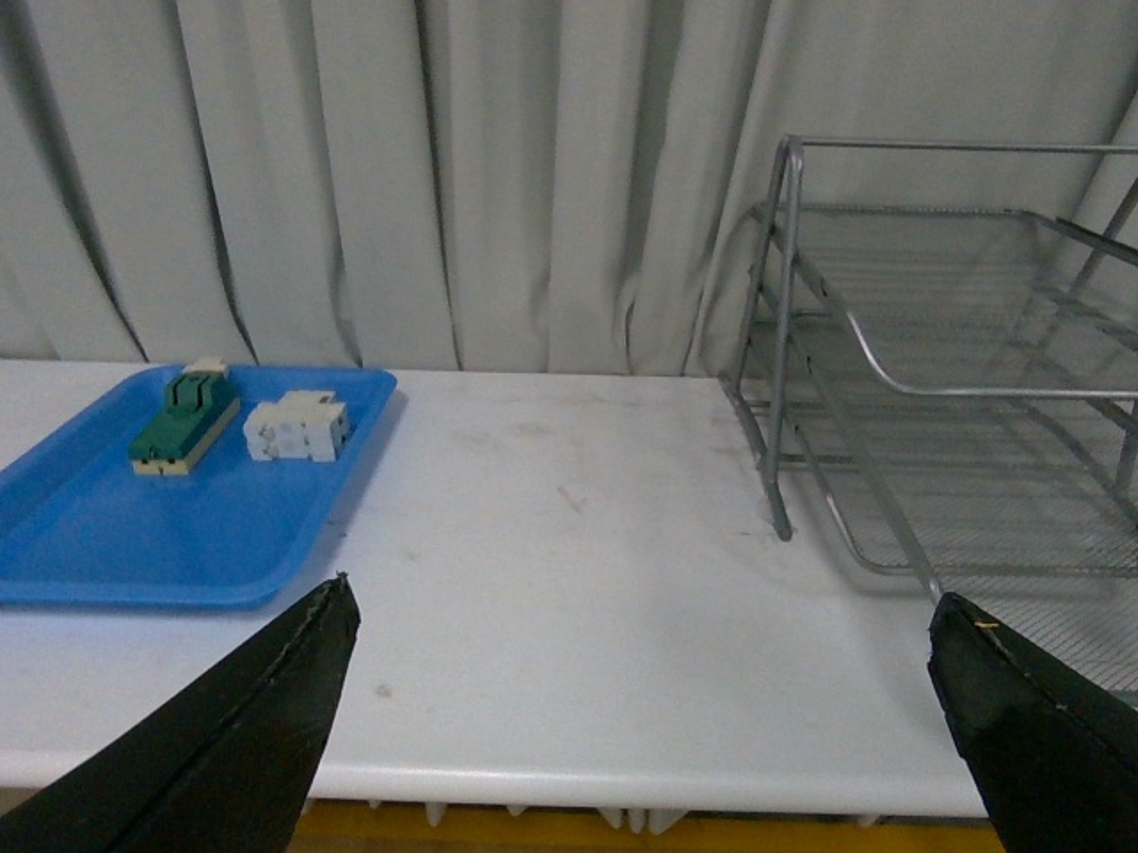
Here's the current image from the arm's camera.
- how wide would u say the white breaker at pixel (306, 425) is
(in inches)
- 3.4 in.
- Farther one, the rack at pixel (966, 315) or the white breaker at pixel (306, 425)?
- The rack.
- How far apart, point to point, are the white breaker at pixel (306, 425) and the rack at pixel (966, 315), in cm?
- 63.5 cm.
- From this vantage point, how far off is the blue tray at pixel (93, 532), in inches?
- 21.2 in.
